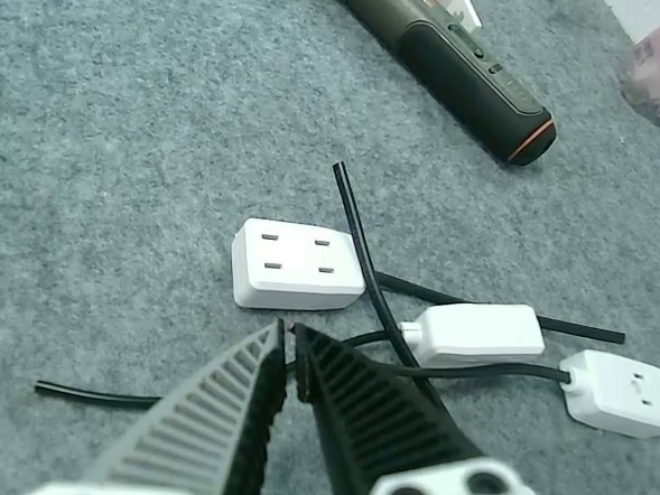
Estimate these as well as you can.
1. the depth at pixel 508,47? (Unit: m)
0.364 m
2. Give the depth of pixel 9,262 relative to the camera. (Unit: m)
0.167 m
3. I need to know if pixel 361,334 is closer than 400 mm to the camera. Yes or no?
yes
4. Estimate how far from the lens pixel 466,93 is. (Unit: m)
0.280 m
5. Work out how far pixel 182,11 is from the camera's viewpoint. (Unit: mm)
257 mm
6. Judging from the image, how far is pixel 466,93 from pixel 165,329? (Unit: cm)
20.4 cm
